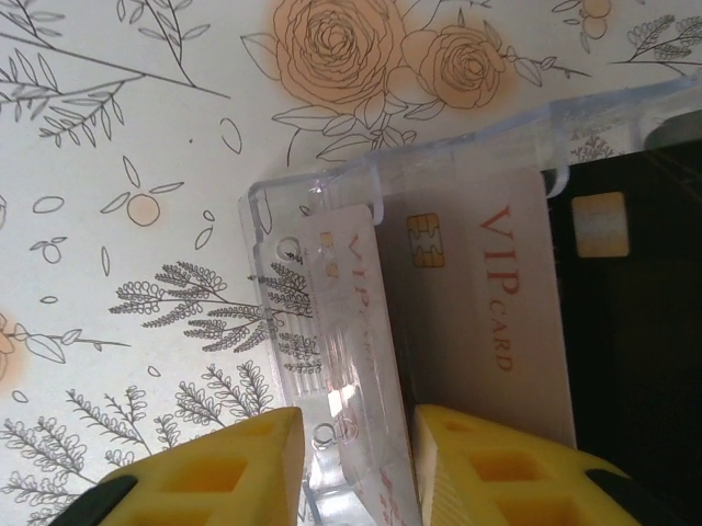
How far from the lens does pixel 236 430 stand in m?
0.079

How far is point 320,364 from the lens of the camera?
13.8 cm

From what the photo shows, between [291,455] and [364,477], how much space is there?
0.170 ft

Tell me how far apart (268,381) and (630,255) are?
0.105 meters

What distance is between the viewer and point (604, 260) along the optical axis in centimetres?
7.2

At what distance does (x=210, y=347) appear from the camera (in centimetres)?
13.2

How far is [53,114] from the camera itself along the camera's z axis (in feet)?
0.392

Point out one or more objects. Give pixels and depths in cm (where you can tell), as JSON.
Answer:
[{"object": "clear plastic tray", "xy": [260, 209]}, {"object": "pinkish-grey VIP card", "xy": [483, 297], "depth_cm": 7.9}, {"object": "black card", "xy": [636, 351]}]

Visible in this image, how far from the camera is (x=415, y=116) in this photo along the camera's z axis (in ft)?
0.447

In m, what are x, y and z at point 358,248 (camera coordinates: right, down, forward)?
(0.001, -0.003, 0.086)

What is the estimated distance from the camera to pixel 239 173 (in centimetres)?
12.9

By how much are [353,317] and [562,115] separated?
0.337 ft

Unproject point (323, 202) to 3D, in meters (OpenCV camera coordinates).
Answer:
(-0.010, -0.019, 0.133)

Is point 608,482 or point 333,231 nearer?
point 608,482

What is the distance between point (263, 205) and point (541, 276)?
87mm

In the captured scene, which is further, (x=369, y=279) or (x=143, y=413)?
(x=143, y=413)

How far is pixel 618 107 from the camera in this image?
0.146 metres

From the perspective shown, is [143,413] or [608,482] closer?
[608,482]
